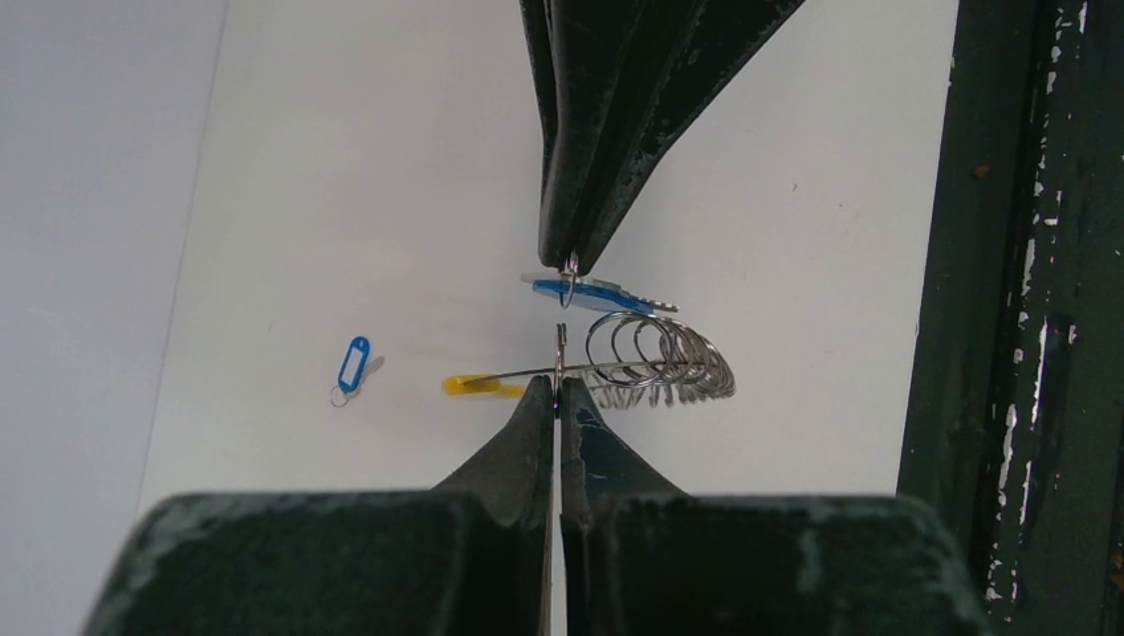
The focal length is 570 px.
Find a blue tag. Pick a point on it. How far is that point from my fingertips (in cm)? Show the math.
Where the fingertips would meet: at (557, 389), depth ≈ 14.9 cm
Blue tag: at (353, 365), depth ≈ 47.9 cm
Forward = object depth - fingertip depth = 47.9 - 14.9 = 33.0 cm
Right of the fingertips ≈ -17.7 cm
Down from the fingertips ≈ 1.8 cm
Straight-line distance = sqrt(forward^2 + right^2 + down^2) = sqrt(33.0^2 + (-17.7)^2 + 1.8^2) = 37.5 cm
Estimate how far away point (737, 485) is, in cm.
32.3
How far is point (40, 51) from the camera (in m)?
0.511
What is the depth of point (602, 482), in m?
0.081
